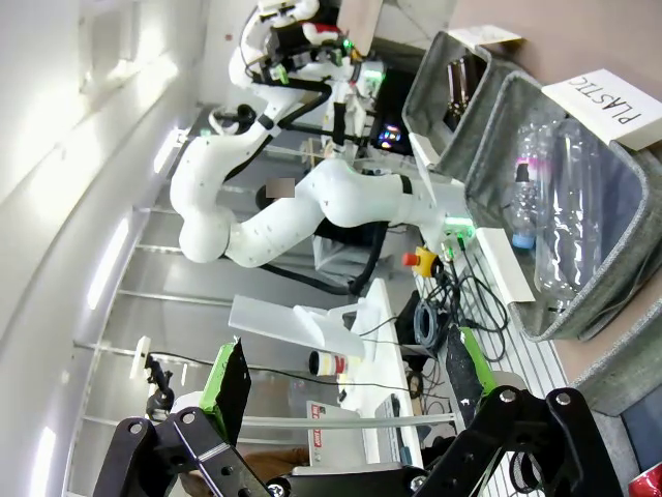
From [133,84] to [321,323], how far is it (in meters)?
3.445

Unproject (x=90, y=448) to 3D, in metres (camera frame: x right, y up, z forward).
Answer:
(-1.712, -1.384, 2.135)

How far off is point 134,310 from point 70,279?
656 millimetres

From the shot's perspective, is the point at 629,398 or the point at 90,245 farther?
the point at 90,245

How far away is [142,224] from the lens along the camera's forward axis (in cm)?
353.7

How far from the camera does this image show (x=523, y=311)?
366 mm

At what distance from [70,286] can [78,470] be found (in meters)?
1.414

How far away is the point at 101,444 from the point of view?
2.188m

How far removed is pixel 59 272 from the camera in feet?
7.607

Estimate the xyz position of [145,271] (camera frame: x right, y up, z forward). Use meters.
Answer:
(-1.656, -0.112, 3.229)

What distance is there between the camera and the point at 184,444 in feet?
0.292

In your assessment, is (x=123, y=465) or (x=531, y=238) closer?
(x=123, y=465)

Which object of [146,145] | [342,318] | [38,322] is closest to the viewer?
[342,318]

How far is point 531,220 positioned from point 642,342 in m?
0.255

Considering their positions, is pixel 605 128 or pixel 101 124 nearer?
pixel 605 128

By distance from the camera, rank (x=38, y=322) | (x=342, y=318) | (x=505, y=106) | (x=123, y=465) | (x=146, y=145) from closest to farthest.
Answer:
1. (x=123, y=465)
2. (x=505, y=106)
3. (x=342, y=318)
4. (x=38, y=322)
5. (x=146, y=145)

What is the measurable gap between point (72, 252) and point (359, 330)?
8.264ft

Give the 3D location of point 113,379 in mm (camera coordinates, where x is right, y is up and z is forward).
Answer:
(-1646, -934, 2526)

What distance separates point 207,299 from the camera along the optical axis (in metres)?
3.177

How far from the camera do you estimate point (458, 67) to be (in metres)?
0.572

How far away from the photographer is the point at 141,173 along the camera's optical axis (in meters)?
3.600

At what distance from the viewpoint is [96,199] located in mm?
2809
